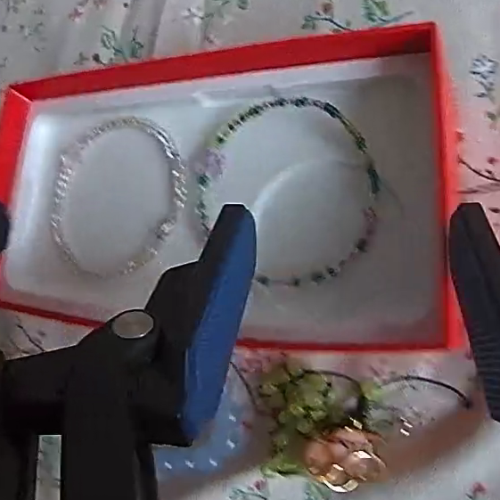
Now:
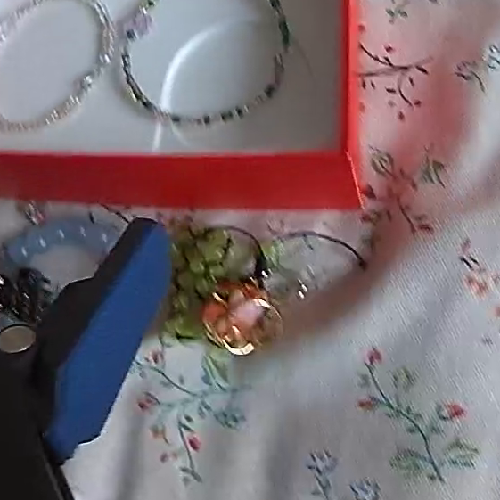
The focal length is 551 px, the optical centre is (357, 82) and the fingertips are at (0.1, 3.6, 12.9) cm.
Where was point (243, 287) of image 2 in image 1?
[344, 431]
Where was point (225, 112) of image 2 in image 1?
[316, 273]
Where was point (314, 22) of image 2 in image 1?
[404, 156]
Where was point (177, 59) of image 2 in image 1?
[258, 205]
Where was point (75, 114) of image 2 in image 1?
[154, 265]
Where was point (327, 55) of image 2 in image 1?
[421, 192]
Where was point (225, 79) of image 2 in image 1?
[312, 233]
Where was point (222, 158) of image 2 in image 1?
[318, 334]
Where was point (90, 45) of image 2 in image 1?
[162, 187]
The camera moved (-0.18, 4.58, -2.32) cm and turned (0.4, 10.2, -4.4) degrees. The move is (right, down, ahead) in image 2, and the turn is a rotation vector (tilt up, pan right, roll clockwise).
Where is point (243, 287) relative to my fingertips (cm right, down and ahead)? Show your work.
In image 1: (344, 431)
Lens distortion: too large to triangulate
Depth ≈ 17.7 cm
Right of the camera ≈ -3.9 cm
Down from the camera ≈ 7.1 cm
Offset = (right, down, depth) - fingertips = (-3.9, 7.1, 17.7) - (0.1, 3.6, 12.9) = (-4.0, 3.5, 4.8) cm
Between the fingers? no
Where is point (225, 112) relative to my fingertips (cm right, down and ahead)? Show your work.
In image 1: (316, 273)
Lens distortion: small
Without the rotation = (316, 273) rotated by (-0.4, -10.2, 4.4) degrees = (199, 276)
Parallax in y = 276 - 112 = 164 px
Pixels from centre = 276 - 82 = 194 px
Depth = (focal length · move down - pixels from centre · move ahead) / parallax = (551 · 4.58 - 194 · (-2.32)) / 164 = (2523.58 - (-450.08)) / 164 = 2973.66 / 164 = 18.1 cm
Right of the camera = (x - centre x) · depth / focal length = (225 - 357) · 18.1 / 551 = -4.3 cm
Down from the camera = (y - centre y) · depth / focal length = (112 - 82) · 18.1 / 551 = 1.0 cm
Offset = (right, down, depth) - fingertips = (-4.3, 1.0, 18.1) - (0.1, 3.6, 12.9) = (-4.4, -2.6, 5.2) cm
Between the fingers? no
